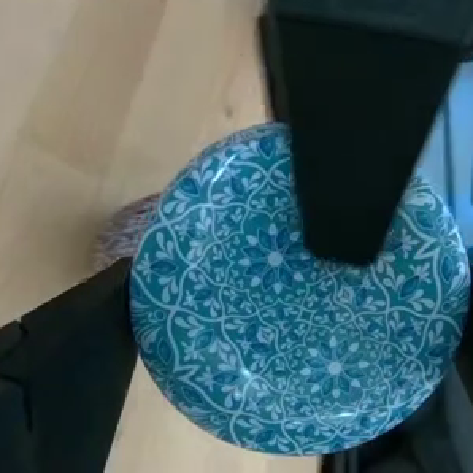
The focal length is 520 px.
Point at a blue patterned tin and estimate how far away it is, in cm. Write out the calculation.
Pixel: (299, 310)
Endpoints: (196, 155), (398, 424)
Apparent span = sqrt((398 - 196)^2 + (424 - 155)^2) = 336 px
Real span: about 5.9 cm
Distance = focal length * real span / apparent span = 520 * 5.9 / 336 = 9.1 cm
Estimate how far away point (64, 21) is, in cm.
27.8
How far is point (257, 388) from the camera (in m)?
0.09
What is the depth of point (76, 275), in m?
0.24
